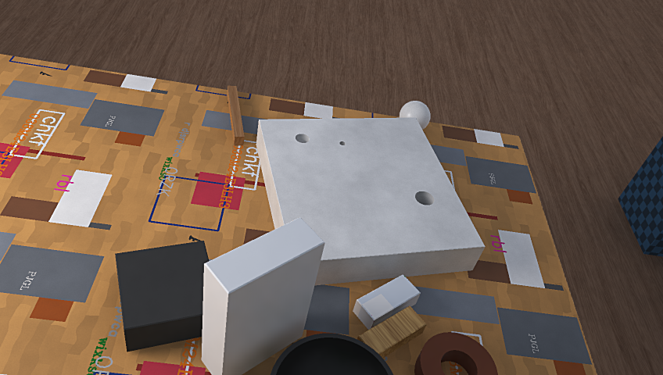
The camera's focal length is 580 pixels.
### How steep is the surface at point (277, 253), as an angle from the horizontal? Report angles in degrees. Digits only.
0

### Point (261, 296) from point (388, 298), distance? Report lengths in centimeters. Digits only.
16

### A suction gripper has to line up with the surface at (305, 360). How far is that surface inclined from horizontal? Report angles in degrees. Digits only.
56

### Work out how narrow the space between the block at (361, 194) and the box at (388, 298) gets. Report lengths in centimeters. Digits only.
1

